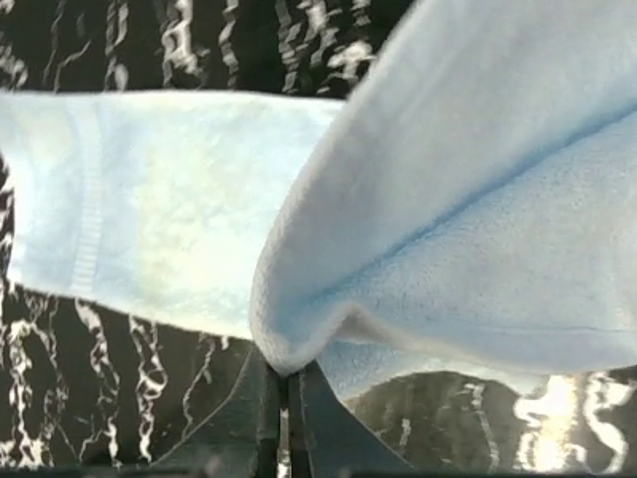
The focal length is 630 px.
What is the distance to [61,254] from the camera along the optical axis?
486mm

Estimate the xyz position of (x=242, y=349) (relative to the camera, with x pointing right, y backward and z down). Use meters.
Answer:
(-0.056, -0.457, 0.082)

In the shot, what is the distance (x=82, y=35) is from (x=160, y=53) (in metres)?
0.07

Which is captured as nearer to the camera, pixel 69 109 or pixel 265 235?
pixel 265 235

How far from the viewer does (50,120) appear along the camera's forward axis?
490mm

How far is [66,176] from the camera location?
48.8 cm

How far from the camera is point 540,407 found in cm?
38.5

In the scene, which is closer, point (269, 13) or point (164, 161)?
point (269, 13)

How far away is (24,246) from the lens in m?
0.50

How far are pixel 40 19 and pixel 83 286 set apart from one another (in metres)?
0.21

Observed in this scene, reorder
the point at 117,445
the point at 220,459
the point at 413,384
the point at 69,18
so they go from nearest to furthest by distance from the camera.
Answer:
the point at 220,459 < the point at 413,384 < the point at 69,18 < the point at 117,445

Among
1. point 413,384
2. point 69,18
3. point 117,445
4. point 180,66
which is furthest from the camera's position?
point 117,445

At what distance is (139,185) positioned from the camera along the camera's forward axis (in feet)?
1.53

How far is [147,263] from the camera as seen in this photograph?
0.47 m

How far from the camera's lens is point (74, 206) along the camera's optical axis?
0.49 meters

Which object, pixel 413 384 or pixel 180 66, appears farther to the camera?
pixel 180 66

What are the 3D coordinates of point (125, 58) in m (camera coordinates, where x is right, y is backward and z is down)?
(-0.144, -0.464, -0.133)

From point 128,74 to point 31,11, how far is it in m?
0.10

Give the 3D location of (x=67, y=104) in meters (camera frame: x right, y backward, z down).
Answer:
(-0.195, -0.482, -0.104)

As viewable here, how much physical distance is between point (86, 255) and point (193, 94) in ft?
0.50

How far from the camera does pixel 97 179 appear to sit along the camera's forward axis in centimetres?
48.0

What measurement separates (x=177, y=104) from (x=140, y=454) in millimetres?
284

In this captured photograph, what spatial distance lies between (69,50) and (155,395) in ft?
0.91
